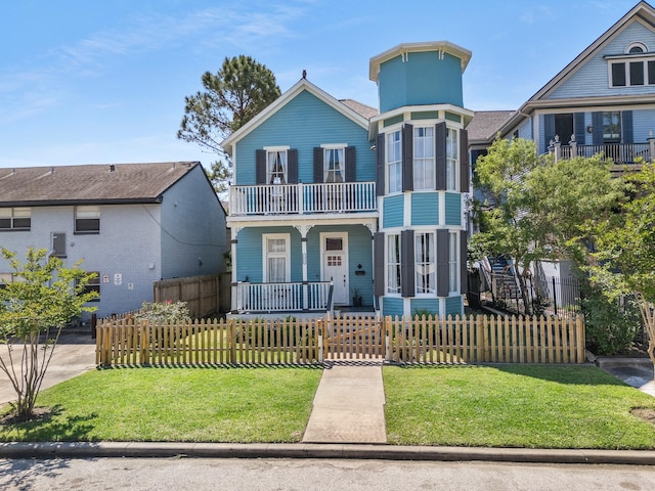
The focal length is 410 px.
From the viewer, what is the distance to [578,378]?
8758mm

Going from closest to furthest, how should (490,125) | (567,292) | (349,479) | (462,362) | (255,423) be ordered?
(349,479) → (255,423) → (462,362) → (567,292) → (490,125)

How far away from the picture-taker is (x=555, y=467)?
5.58 meters

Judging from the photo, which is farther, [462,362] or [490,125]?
[490,125]

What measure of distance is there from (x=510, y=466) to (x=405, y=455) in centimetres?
139

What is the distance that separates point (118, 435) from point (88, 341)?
9781 mm

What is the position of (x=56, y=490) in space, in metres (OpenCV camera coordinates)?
(-3.42, 3.10, 5.23)

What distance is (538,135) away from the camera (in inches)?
796

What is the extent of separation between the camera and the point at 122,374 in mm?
9672

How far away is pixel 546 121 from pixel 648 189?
14340 millimetres

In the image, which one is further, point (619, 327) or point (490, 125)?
point (490, 125)

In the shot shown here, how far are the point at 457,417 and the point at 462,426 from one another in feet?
0.98

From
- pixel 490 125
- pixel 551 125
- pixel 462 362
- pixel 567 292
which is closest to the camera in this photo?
pixel 462 362

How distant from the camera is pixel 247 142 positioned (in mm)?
17328

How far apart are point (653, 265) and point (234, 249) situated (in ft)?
44.0

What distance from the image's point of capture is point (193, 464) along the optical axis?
5.82 metres

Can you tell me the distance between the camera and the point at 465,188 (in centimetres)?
1383

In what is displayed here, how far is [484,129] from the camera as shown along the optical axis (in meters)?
27.3

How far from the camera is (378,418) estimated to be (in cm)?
694

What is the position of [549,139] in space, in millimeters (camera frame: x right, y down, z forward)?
(10735, -5132, 20078)

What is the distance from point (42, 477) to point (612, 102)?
24.6 metres

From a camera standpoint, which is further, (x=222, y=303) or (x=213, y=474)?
(x=222, y=303)

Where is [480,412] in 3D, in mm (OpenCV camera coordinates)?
(2576, 2817, 6977)
